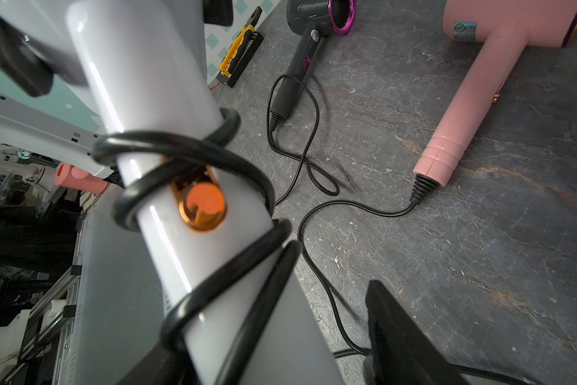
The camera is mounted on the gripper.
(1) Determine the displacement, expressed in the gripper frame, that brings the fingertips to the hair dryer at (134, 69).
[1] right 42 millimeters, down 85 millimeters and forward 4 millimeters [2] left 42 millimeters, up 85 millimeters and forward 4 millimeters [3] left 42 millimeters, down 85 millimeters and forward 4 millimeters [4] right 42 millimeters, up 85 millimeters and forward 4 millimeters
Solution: [2] left 42 millimeters, up 85 millimeters and forward 4 millimeters
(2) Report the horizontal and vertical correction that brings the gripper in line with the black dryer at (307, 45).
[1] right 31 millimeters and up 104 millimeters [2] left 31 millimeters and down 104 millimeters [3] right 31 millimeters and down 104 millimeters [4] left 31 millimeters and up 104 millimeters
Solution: [1] right 31 millimeters and up 104 millimeters
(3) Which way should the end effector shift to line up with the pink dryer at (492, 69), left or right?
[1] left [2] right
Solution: [2] right
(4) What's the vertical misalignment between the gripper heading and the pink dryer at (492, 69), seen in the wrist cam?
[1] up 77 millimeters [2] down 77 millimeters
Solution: [1] up 77 millimeters
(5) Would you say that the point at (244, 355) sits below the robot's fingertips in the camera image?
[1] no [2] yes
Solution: [2] yes
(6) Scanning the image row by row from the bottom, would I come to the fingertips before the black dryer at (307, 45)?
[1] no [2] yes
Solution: [2] yes
